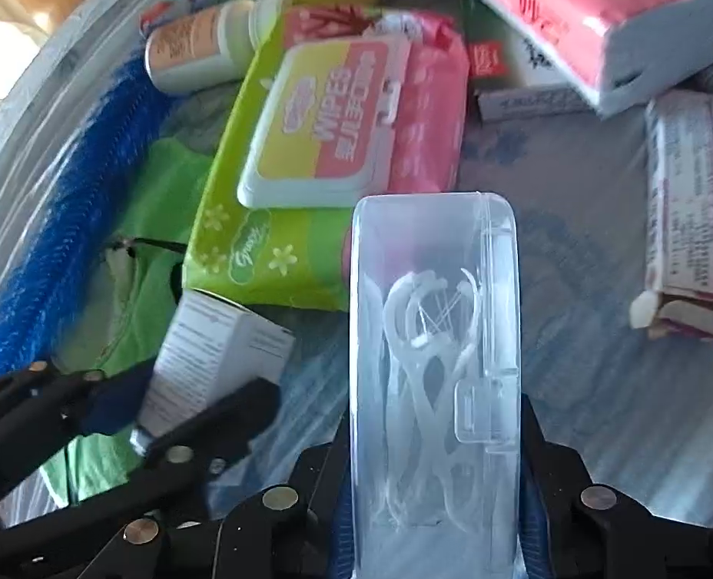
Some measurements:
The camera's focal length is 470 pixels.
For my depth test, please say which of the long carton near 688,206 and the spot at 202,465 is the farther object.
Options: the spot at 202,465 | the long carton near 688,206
the long carton near 688,206
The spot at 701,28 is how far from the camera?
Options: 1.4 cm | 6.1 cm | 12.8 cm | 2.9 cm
12.8 cm
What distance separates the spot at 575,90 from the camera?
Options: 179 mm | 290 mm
179 mm
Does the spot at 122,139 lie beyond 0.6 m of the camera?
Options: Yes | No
No
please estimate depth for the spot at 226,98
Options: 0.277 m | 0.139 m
0.277 m
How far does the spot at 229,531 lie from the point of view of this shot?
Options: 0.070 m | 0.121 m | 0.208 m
0.070 m
